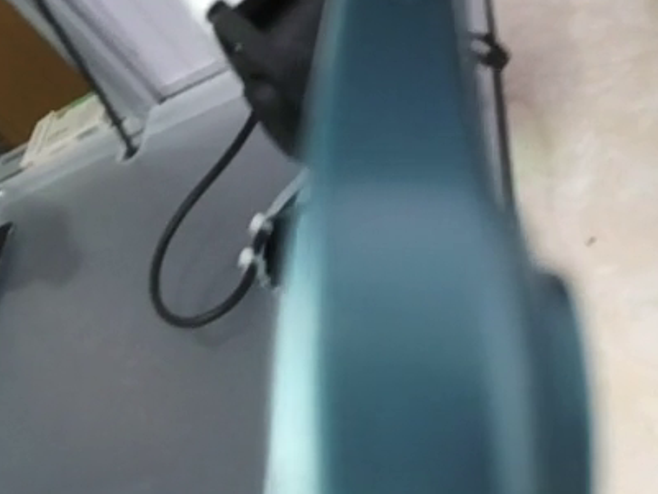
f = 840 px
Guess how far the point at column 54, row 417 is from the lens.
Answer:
20.0 in.
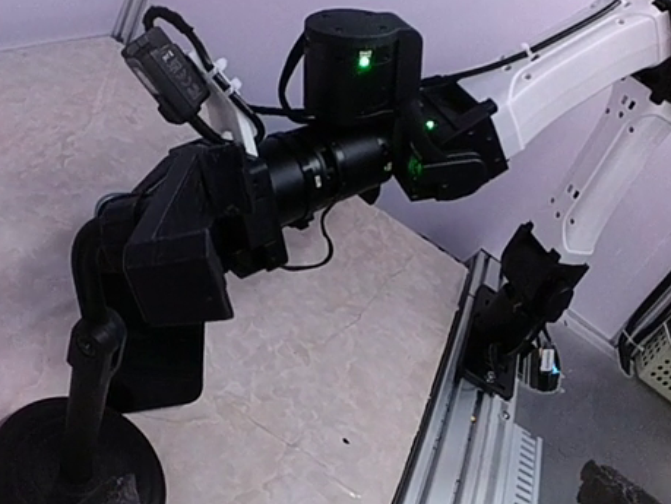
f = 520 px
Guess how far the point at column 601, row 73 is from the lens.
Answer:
13.5 in.
